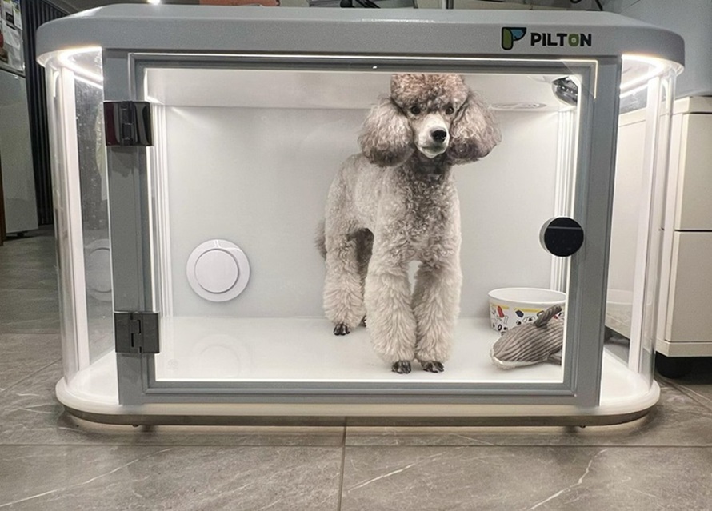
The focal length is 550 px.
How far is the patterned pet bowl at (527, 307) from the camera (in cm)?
114.9
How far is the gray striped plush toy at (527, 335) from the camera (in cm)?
100.9
